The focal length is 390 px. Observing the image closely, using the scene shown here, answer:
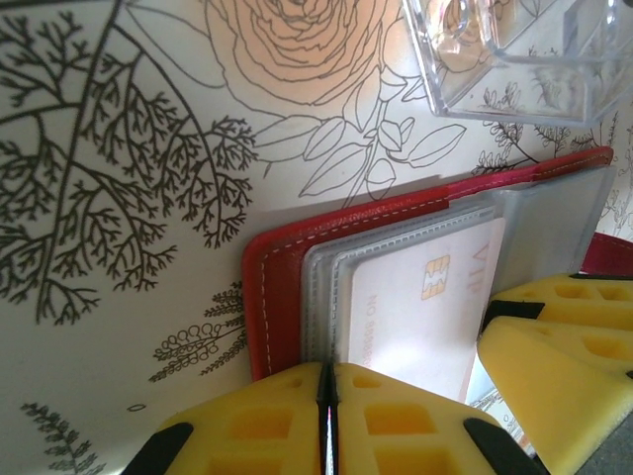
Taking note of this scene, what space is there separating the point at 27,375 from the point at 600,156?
0.19 metres

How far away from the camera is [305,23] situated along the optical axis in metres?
0.06

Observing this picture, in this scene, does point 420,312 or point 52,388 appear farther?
point 420,312

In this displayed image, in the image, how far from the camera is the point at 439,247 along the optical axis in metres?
0.09

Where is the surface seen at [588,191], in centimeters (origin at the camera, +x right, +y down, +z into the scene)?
(10.0, -1.7, 14.1)

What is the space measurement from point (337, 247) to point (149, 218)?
3.7 cm

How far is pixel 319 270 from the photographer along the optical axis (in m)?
0.08

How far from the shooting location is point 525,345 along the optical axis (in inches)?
4.21

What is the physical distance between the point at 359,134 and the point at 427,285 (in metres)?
0.04

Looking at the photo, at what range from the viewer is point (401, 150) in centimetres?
8.8

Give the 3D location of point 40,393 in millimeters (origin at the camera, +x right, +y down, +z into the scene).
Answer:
(-46, 26, 63)

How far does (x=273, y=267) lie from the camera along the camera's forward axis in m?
0.08

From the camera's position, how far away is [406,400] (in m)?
0.07

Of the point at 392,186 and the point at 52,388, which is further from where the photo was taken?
the point at 392,186

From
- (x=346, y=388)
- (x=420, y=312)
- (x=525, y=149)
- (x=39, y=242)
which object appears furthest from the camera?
(x=525, y=149)

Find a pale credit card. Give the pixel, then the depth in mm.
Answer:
(415, 307), 97 mm

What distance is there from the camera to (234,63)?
0.06m

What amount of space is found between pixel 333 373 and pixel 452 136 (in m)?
0.06
